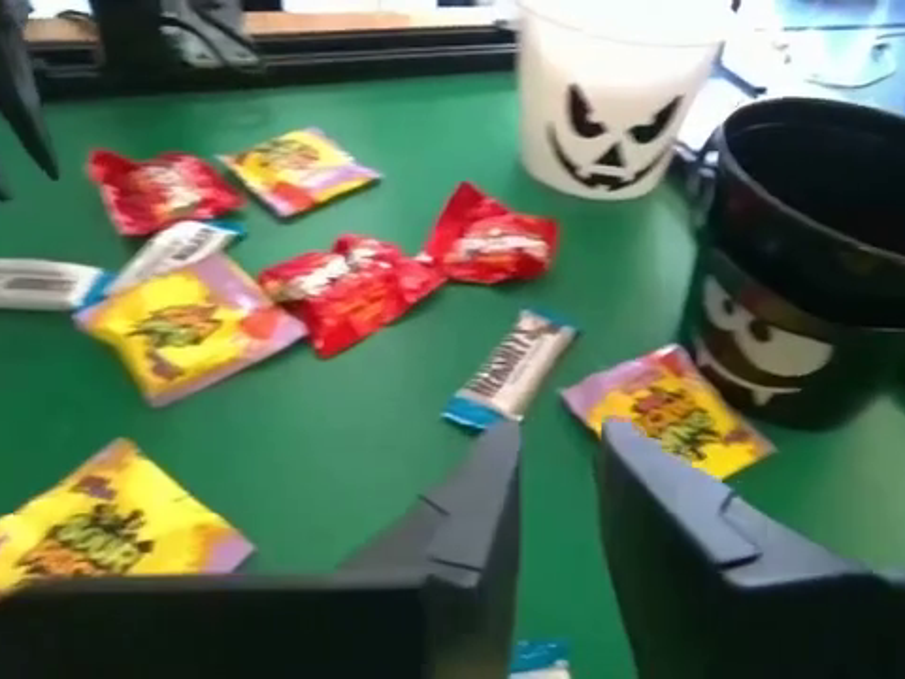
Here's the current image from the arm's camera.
the red packet at 489,246 measured width: 2.9 in
depth of the white bucket at 615,55: 14.2 in
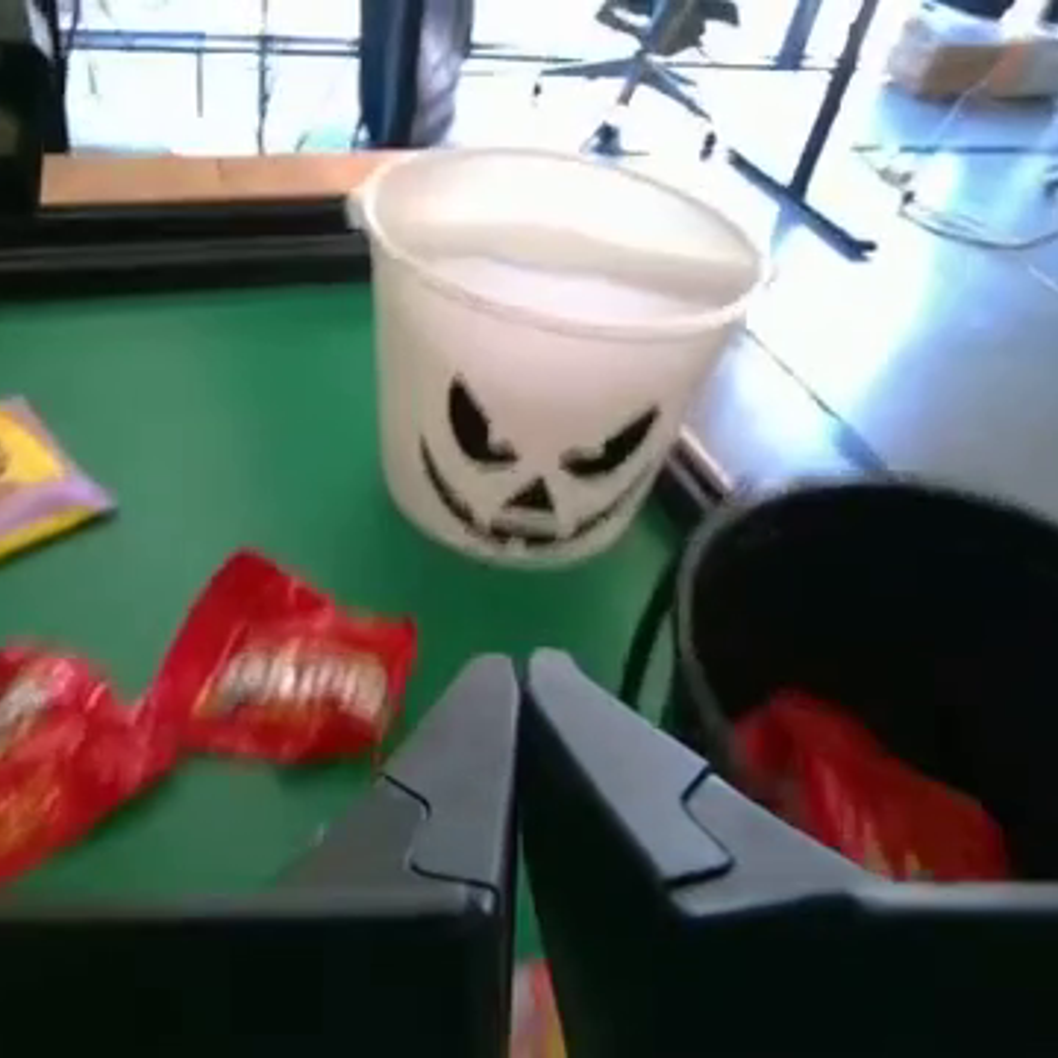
the white bucket at 565,277 measured width: 4.7 in
depth of the red packet at 277,689: 11.9 in
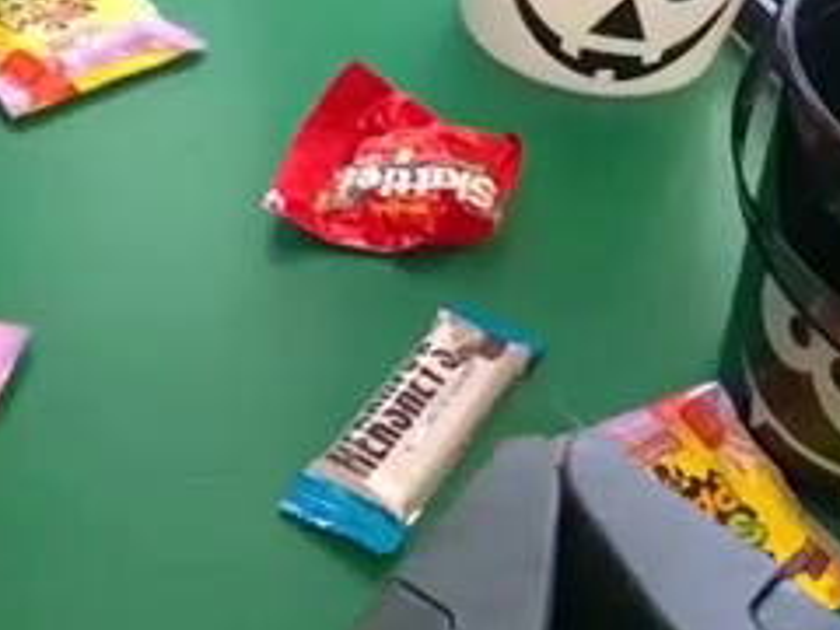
depth of the red packet at 393,180: 14.9 in
